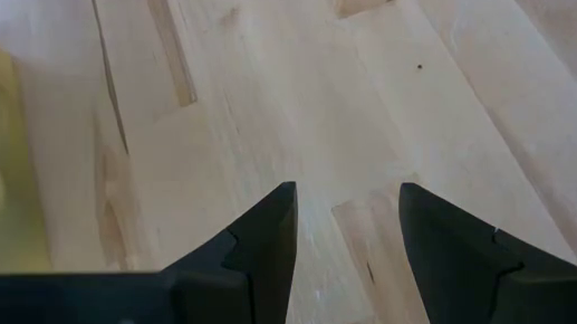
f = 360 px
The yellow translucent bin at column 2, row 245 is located 6 inches from the end effector's fingertips.
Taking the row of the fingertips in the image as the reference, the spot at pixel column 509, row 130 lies above it.
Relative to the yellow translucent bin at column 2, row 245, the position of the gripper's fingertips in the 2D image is higher.
